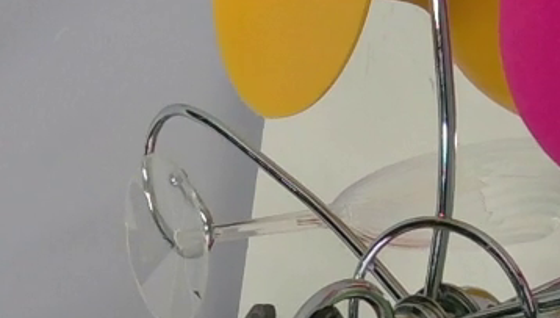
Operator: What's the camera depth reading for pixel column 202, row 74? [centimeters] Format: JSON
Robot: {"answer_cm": 81.8}
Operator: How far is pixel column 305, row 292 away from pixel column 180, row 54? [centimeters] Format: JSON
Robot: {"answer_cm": 30.9}
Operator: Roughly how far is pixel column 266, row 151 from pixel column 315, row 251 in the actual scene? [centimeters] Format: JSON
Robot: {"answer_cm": 15.3}
